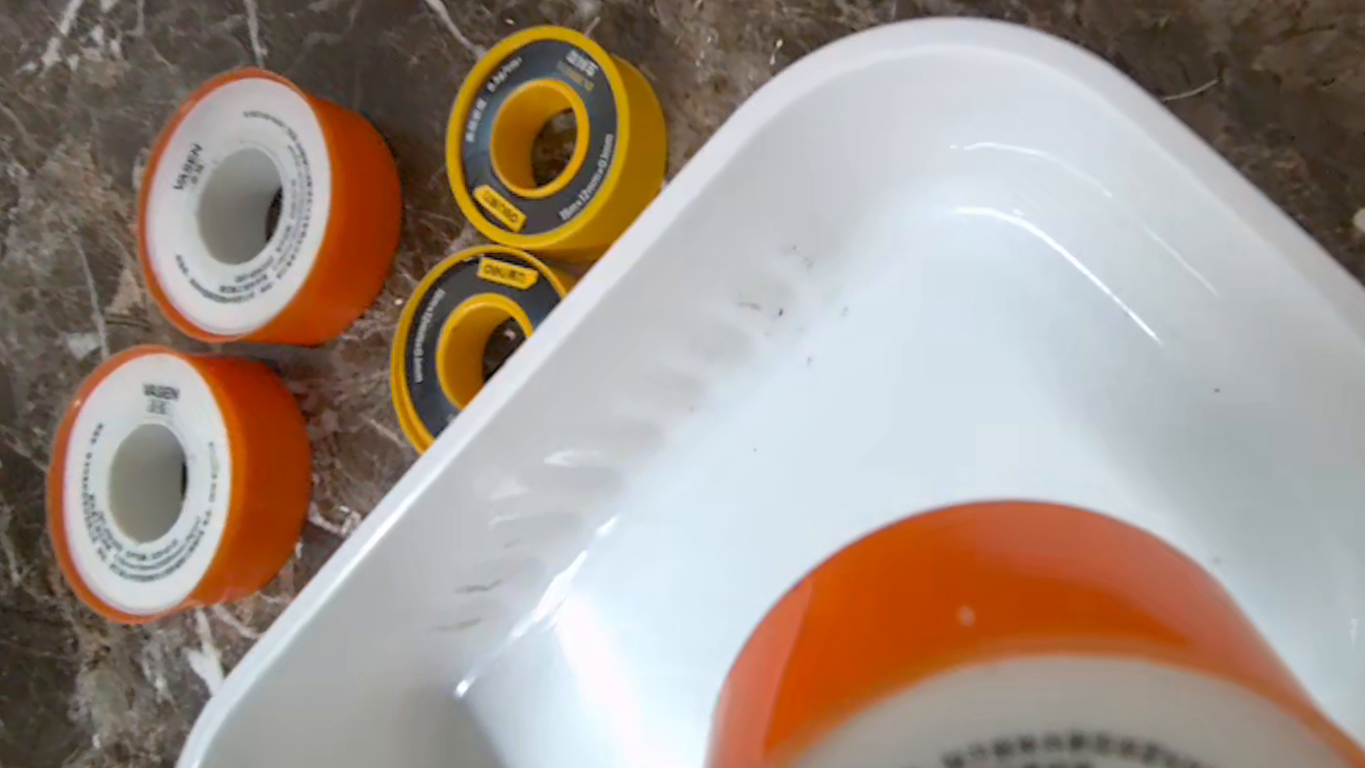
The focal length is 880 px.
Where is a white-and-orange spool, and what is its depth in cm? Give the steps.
Position in the image: (184, 442)
Edges: (50, 473), (307, 506)
Size in the image = √((307 − 50)² + (506 − 473)²) = 259 px
Actual size ≈ 7.8 cm
Distance = focal length × actual size ÷ size in the image = 880 × 7.8 ÷ 259 = 26.5 cm
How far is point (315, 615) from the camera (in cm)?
17.5
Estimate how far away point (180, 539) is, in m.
0.244
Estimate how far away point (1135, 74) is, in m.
0.201
